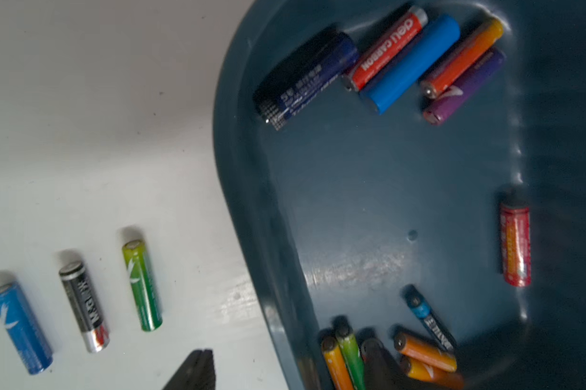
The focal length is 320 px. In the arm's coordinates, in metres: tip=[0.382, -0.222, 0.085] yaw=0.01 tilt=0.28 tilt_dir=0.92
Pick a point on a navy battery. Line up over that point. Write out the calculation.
Navy battery: pixel (306, 81)
Going straight down, the gripper lands at: (287, 333)
Offset right in the picture ≈ 0.015 m
Offset up in the picture ≈ 0.079 m
Picture right, in the arm's axes = (cos(yaw), sin(yaw)) = (cos(0.01), sin(0.01)) = (1.000, 0.010)
Picture up, in the arm's axes = (-sin(yaw), cos(yaw)) = (-0.010, 1.000)
Move = offset right × picture right + offset up × picture up = 0.015 × (1.000, 0.010) + 0.079 × (-0.010, 1.000) = (0.014, 0.079) m
New position = tip + move = (0.382, -0.222) + (0.014, 0.079) = (0.396, -0.143) m
Length of the move = √(0.014² + 0.079²) = 0.080 m
Lined up before the move (within 0.02 m)? 0.080 ≥ 0.02, so no
